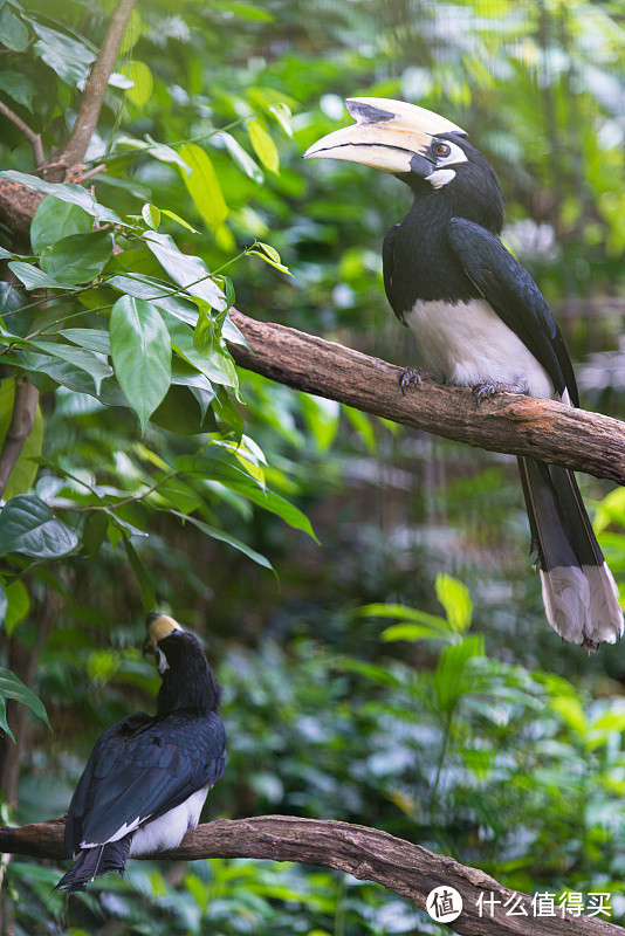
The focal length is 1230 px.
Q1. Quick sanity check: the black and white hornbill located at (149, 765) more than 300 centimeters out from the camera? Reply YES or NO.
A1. NO

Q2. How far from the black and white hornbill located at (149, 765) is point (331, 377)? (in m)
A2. 0.512 meters or so.

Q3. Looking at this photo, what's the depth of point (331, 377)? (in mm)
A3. Approximately 1483 millimeters.

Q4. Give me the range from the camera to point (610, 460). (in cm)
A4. Depth: 138.0 centimeters.

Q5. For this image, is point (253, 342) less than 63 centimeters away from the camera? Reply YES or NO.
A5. NO

